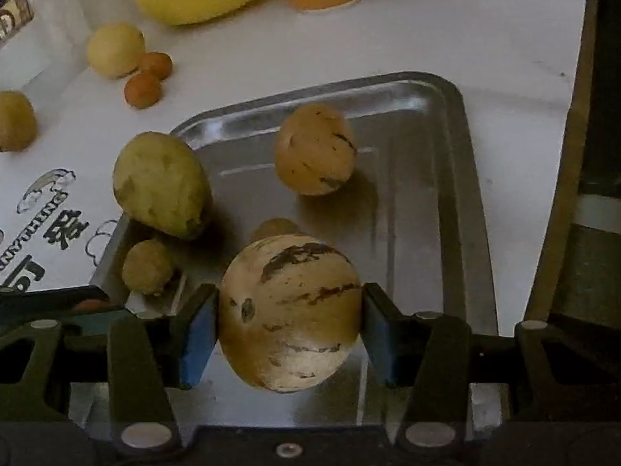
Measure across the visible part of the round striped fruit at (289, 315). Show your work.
True size ≈ 4.4 cm
Edges: (288, 392), (291, 235)
Size in pixels = √((291 - 288)² + (392 - 235)²) = 157 px
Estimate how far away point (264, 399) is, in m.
0.187
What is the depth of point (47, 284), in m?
0.279
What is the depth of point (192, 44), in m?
0.465
